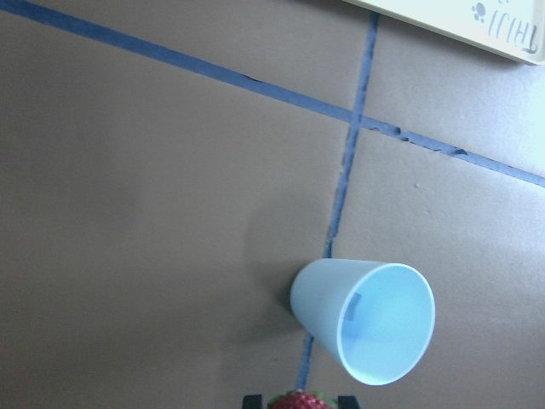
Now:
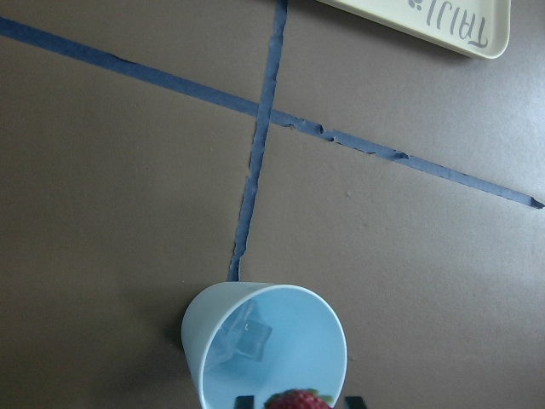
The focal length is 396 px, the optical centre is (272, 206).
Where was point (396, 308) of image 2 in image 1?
[449, 280]
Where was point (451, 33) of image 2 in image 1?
[507, 42]
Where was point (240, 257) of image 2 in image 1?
[333, 239]
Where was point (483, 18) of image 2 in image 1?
[535, 26]
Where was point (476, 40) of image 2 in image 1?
[527, 47]
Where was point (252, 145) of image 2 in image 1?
[345, 146]
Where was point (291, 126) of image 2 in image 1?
[376, 129]
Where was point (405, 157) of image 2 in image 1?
[464, 153]
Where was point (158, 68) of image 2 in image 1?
[278, 85]
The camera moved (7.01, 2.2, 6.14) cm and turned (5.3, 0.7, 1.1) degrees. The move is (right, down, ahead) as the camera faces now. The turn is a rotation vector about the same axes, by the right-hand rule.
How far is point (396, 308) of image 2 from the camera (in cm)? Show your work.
In image 1: (449, 280)
Lens distortion: small
Without the rotation = (449, 280) rotated by (-5.3, -0.7, -1.1) degrees = (449, 315)
Parallax in x = 449 − 396 = 53 px
Pixels from centre = 449 − 272 = 177 px
Depth = (focal length × move right − pixels from centre × move ahead) / parallax = (396 × 7.01 − 177 × 6.14) / 53 = (2775.96 − 1086.78) / 53 = 1689.18 / 53 = 31.9 cm
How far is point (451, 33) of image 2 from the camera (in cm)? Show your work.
In image 1: (507, 42)
Lens distortion: small
Without the rotation = (507, 42) rotated by (-5.3, -0.7, -1.1) degrees = (490, 80)
Parallax in y = 80 − 33 = 47 px
Pixels from centre = 80 − 206 = -126 px
Depth = (focal length × move down − pixels from centre × move ahead) / parallax = (396 × 2.2 − (-126) × 6.14) / 47 = (871.2 − (-773.64)) / 47 = 1644.84 / 47 = 35.0 cm
